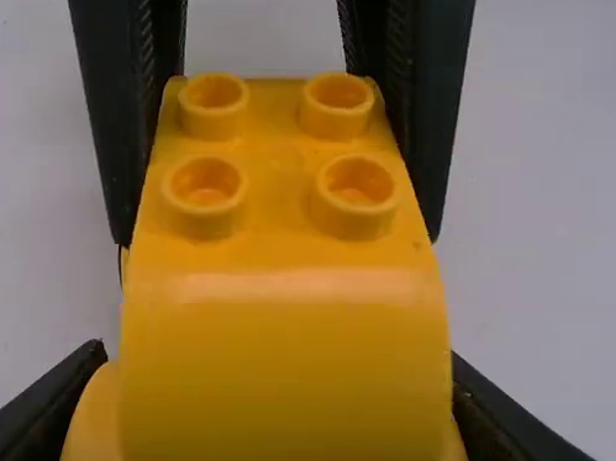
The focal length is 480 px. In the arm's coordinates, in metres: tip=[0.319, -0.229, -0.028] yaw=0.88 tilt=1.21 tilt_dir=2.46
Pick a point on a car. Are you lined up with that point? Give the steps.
Car: pixel (277, 370)
Going straight down, the gripper lands at: (260, 364)
Gap right in the image ≈ 0.002 m
Gap up in the image ≈ -0.020 m
Image right, in the arm's axes = (cos(yaw), sin(yaw)) = (cos(0.88), sin(0.88)) = (0.637, 0.771)
Image up, in the arm's axes = (-sin(yaw), cos(yaw)) = (-0.771, 0.637)
Move = gap right × image right + gap up × image up = 0.002 × (0.637, 0.771) + (-0.020) × (-0.771, 0.637) = (0.017, -0.011) m
New position = tip + move = (0.319, -0.229) + (0.017, -0.011) = (0.336, -0.240) m
Length of the move = √(0.017² + (-0.011)²) = 0.02025 m
Lined up (within 0.02 m)? 0.02025 ≥ 0.02, so no
